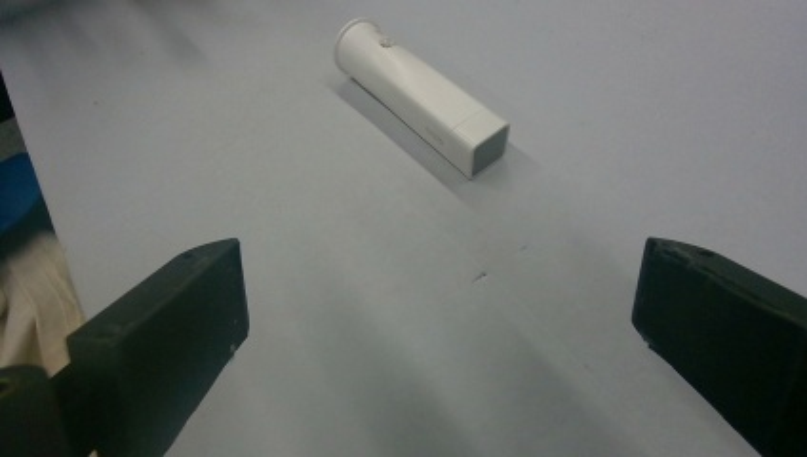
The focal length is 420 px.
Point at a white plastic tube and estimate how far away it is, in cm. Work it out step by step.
Pixel: (452, 120)
Endpoints: (400, 118), (438, 72)
Size in the image = √((438 − 400)² + (118 − 72)²) = 60 px
Physical size ≈ 2.3 cm
Depth = focal length × physical size ÷ size in the image = 420 × 2.3 ÷ 60 = 16.1 cm
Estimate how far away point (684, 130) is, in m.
0.164
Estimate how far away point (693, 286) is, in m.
0.076
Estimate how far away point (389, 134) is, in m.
0.182
